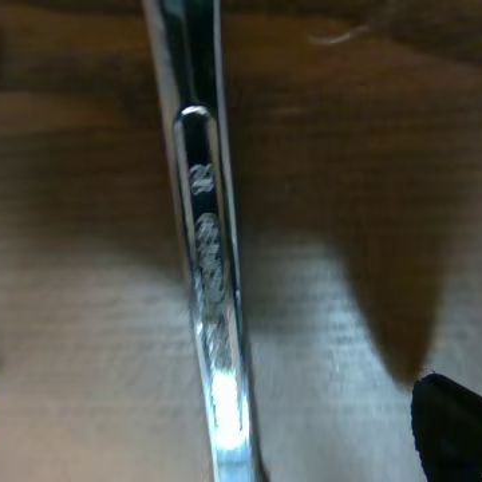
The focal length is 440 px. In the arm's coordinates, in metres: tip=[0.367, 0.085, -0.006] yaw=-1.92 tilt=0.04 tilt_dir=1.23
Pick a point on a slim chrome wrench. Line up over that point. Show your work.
Slim chrome wrench: at (182, 20)
Spot straight below the gripper: (199, 372)
Error right in the image ≈ -0.003 m
Error up in the image ≈ 0.073 m
Image right, in the arm's axes = (cos(yaw), sin(yaw)) = (cos(-1.92), sin(-1.92)) = (-0.342, -0.940)
Image up, in the arm's axes = (-sin(yaw), cos(yaw)) = (0.940, -0.342)
Move = error right · image right + error up · image up = -0.003 · (-0.342, -0.940) + 0.073 · (0.940, -0.342) = (0.070, -0.022) m
Goal = tip + move = (0.367, 0.085) + (0.070, -0.022) = (0.437, 0.063) m
Distance to move = √(0.070² + (-0.022)²) = 0.073 m
Lined up to begin with (within 0.02 m)? 0.073 ≥ 0.02, so no
